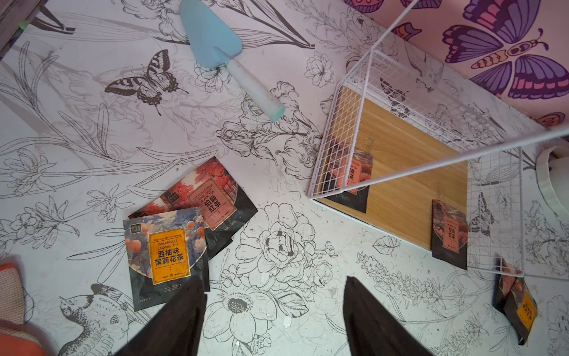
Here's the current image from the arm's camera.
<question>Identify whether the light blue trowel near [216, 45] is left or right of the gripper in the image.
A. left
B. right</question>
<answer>A. left</answer>
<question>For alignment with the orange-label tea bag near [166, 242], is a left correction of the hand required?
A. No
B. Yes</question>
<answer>B. Yes</answer>
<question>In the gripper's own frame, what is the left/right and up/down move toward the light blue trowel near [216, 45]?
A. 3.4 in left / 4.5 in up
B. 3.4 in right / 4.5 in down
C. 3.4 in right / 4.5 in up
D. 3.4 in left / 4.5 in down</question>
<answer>A. 3.4 in left / 4.5 in up</answer>
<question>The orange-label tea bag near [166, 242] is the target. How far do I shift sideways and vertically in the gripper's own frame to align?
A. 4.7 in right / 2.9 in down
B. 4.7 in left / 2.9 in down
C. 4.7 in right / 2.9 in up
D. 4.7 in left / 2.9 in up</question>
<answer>B. 4.7 in left / 2.9 in down</answer>
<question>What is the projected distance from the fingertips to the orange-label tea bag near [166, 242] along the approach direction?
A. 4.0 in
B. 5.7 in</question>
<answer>A. 4.0 in</answer>
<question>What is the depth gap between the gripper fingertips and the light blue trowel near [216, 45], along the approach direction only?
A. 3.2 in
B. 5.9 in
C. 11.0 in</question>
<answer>C. 11.0 in</answer>
